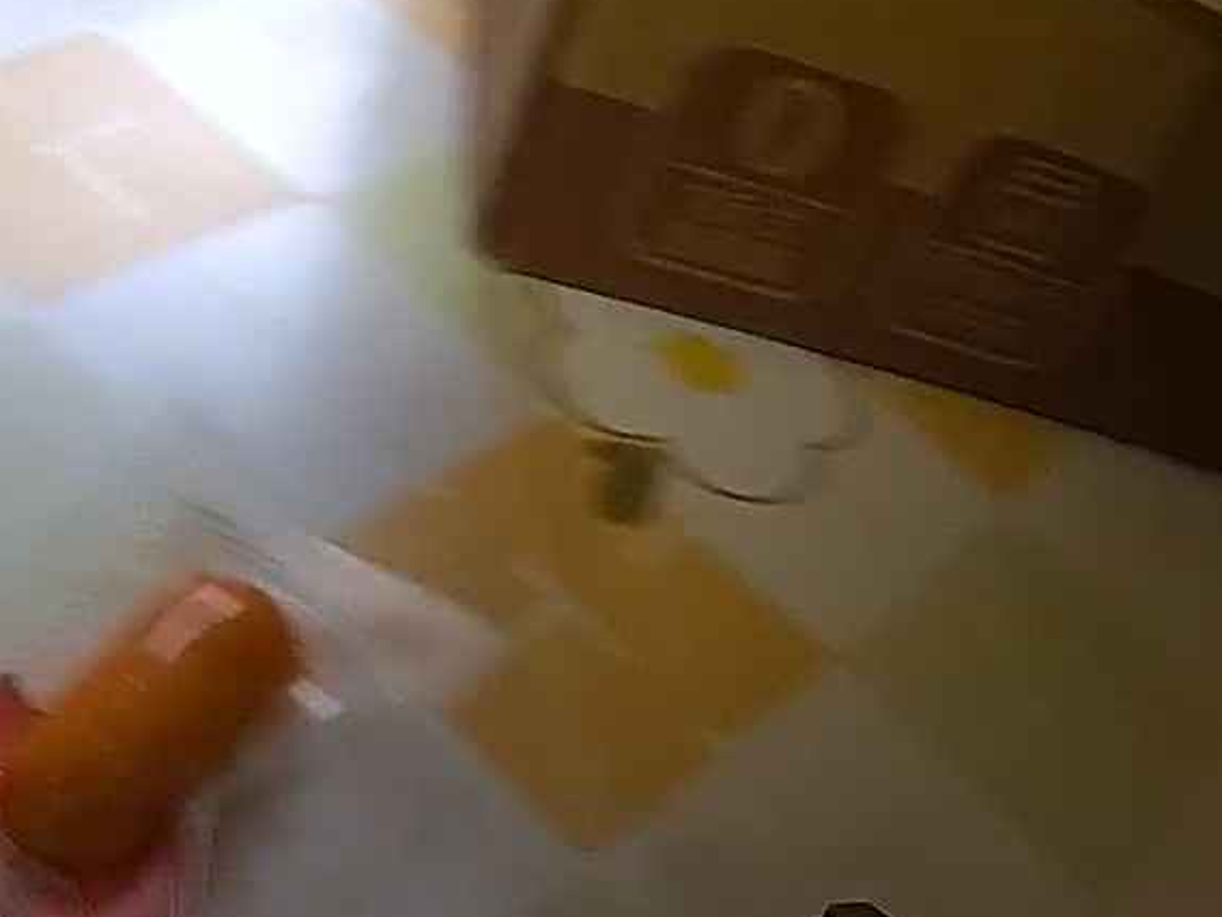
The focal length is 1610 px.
Q1. Seen through the front of a slide of this image, which side holds the orange sausage, right or left?
A1. Left

Q2. If the orange sausage were nudged away from the picture's centre line, which way would it travel, right or left?
A2. Left

